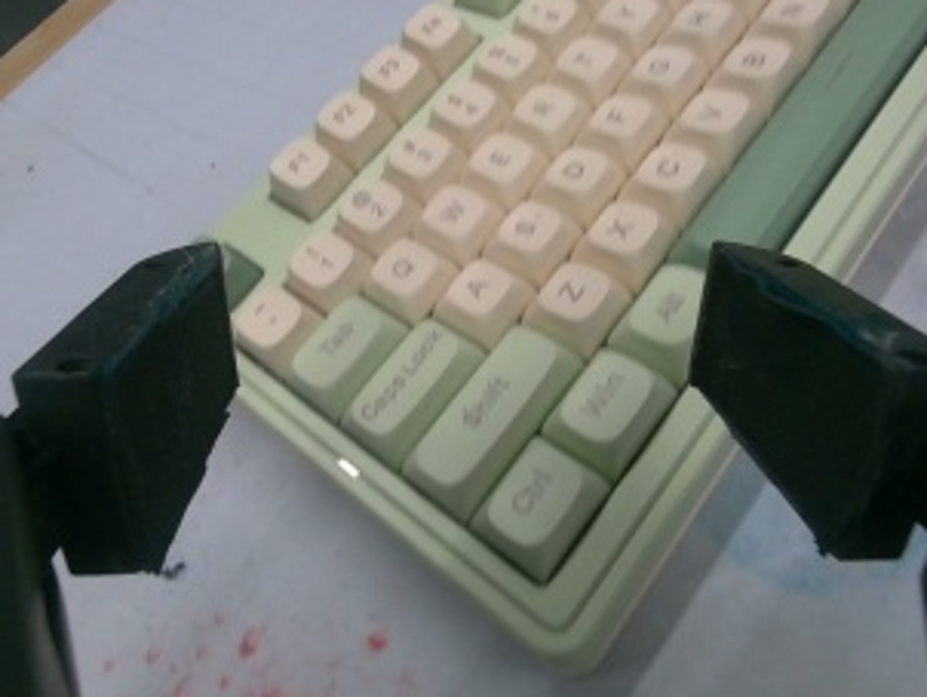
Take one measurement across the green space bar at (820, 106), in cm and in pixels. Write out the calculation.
Physical span ≈ 1.7 cm
Edge pixels: (796, 88), (857, 134)
Span in pixels = √((857 − 796)² + (134 − 88)²) = 76 px
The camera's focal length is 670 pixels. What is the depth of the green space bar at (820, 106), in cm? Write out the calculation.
Depth = focal length × physical span ÷ span in pixels = 670 × 1.7 ÷ 76 = 15.0 cm
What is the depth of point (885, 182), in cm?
14.3
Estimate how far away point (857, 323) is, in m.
0.078
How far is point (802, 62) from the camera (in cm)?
15.9
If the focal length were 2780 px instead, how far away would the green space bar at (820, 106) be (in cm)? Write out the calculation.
Depth = focal length × physical span ÷ span in pixels = 2780 × 1.7 ÷ 76 = 62.2 cm
